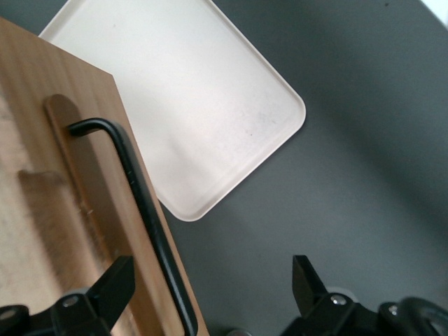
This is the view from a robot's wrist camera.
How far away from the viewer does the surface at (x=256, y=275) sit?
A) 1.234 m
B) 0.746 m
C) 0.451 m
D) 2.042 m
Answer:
C
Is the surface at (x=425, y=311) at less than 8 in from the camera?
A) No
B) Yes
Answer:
B
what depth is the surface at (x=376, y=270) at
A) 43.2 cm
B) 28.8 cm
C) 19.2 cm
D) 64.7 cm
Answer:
A
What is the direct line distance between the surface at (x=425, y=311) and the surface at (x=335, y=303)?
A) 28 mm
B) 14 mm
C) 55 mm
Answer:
A
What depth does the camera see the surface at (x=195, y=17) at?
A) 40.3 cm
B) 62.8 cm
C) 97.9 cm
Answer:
A
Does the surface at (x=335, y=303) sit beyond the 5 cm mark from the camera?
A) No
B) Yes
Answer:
B
